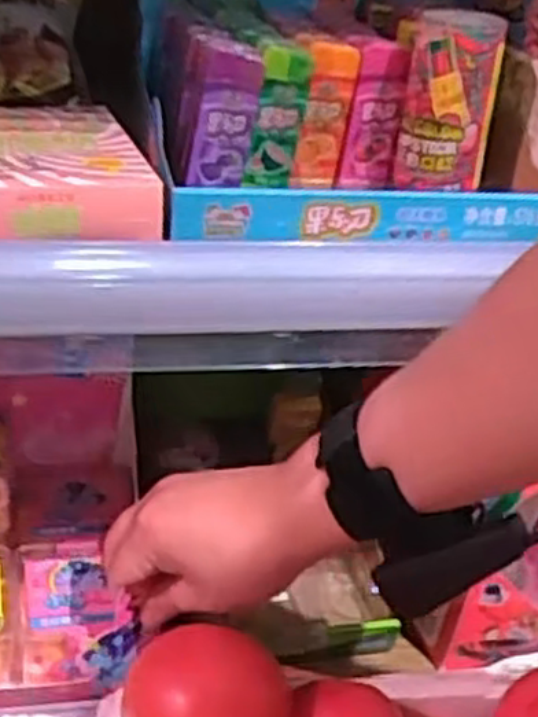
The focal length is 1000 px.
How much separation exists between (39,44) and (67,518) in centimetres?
29.3

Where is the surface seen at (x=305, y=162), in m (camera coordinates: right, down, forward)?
(0.018, -0.099, 0.515)

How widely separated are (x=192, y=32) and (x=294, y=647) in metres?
0.358

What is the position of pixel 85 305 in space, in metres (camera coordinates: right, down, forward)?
(-0.080, -0.023, 0.432)

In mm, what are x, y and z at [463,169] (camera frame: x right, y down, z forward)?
(94, -91, 500)

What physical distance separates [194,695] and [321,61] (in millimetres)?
305

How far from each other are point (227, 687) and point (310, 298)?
0.594 feet

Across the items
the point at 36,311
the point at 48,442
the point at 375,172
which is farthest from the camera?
the point at 48,442

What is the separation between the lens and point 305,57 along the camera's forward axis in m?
0.476

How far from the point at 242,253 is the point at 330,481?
0.108m

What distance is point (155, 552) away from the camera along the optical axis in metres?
0.494

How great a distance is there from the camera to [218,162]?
1.529ft

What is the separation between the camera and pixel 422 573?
0.452m

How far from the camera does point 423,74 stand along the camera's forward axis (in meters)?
0.483

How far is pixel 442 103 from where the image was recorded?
1.587ft

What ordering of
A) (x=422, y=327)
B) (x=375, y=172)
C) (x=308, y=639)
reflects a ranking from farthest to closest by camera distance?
(x=308, y=639)
(x=375, y=172)
(x=422, y=327)

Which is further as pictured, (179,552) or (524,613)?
(524,613)

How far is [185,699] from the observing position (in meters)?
0.445

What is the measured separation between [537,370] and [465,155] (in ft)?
0.535

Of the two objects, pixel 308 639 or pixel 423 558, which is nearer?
pixel 423 558

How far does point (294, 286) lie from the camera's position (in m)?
0.451

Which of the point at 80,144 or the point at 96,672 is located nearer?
the point at 80,144

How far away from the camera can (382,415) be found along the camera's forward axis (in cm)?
42.3
